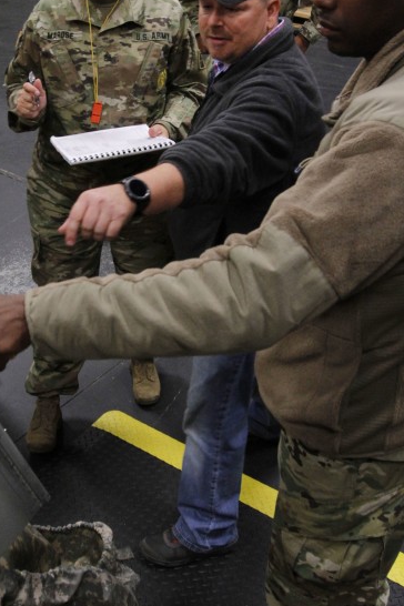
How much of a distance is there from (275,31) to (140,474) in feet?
5.28

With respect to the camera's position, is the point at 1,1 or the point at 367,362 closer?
the point at 367,362

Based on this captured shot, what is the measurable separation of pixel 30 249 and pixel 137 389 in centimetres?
131

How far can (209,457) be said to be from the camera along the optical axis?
7.49 ft

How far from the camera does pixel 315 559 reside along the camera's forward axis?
5.46 ft

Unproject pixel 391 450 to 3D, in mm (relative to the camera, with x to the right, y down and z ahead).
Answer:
(365, 283, 1537)

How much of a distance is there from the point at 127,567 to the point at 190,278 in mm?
560

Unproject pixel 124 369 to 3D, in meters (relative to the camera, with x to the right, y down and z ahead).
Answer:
(-0.33, 0.28, 3.30)

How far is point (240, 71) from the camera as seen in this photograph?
1939mm

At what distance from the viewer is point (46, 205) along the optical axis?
9.03 ft

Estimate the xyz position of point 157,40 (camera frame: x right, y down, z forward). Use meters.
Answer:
(-0.16, -0.94, 2.66)

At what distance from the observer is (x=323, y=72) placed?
662 centimetres

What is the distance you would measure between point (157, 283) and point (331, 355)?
39cm

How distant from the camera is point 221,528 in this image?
243cm

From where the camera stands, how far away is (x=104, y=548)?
1.36 meters

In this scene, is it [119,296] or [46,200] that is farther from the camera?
[46,200]

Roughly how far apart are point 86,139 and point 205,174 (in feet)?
2.90

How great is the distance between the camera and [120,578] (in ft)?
4.41

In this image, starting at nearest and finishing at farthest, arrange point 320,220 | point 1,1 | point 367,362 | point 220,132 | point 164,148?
point 320,220
point 367,362
point 220,132
point 164,148
point 1,1

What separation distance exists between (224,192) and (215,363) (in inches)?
21.8

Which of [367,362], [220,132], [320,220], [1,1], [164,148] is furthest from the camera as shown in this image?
[1,1]

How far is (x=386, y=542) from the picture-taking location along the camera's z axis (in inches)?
66.4
